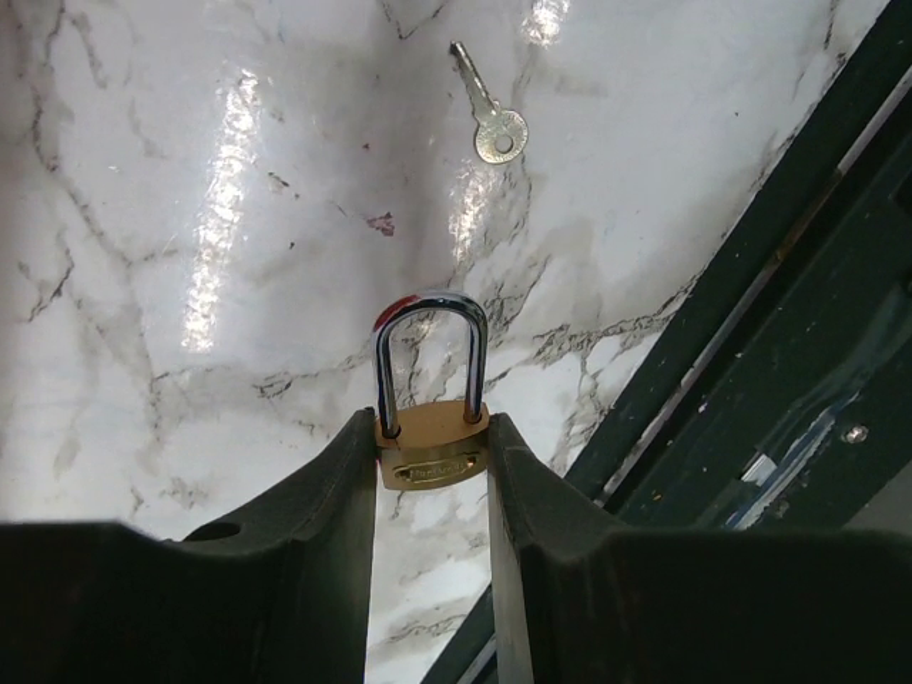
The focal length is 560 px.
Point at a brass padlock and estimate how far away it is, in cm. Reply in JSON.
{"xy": [432, 445], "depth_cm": 13.5}
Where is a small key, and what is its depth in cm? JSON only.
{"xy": [502, 134], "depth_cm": 15.8}
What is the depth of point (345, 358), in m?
0.19
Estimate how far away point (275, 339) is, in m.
0.18
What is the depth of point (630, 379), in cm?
21.3
